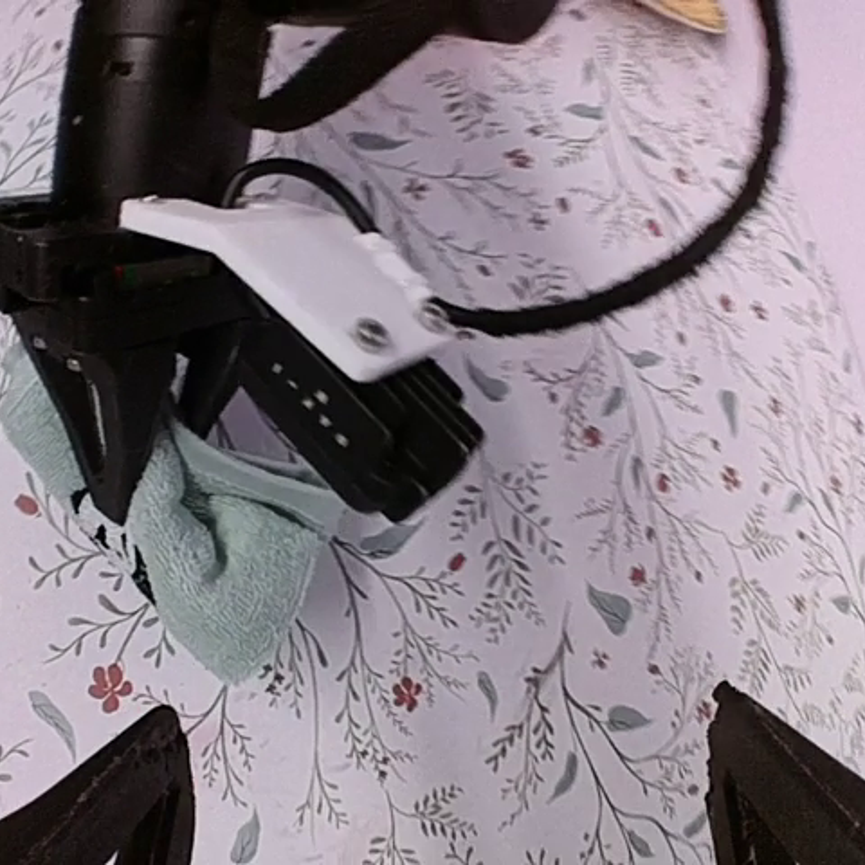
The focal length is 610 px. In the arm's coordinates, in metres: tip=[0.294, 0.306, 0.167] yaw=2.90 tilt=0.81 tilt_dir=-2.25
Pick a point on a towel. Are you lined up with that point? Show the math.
Towel: pixel (226, 532)
Spot straight below the gripper: (294, 661)
Error right in the image ≈ -0.030 m
Error up in the image ≈ 0.047 m
Image right, in the arm's axes = (cos(yaw), sin(yaw)) = (cos(2.90), sin(2.90)) = (-0.971, 0.239)
Image up, in the arm's axes = (-sin(yaw), cos(yaw)) = (-0.239, -0.971)
Move = error right × image right + error up × image up = -0.030 × (-0.971, 0.239) + 0.047 × (-0.239, -0.971) = (0.018, -0.053) m
Target = tip + move = (0.294, 0.306) + (0.018, -0.053) = (0.312, 0.253) m
Distance to move = √(0.018² + (-0.053)²) = 0.056 m
Lined up (within 0.02 m)? 0.056 ≥ 0.02, so no
